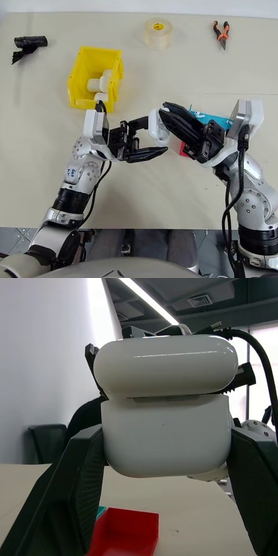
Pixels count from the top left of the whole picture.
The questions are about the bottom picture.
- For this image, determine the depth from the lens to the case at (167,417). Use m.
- 0.085 m
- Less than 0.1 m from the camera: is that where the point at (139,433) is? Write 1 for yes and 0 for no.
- 1
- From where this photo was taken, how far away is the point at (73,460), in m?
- 0.069 m
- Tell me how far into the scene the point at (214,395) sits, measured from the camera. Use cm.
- 8.5 cm
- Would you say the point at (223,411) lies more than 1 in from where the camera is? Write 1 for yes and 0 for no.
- 1
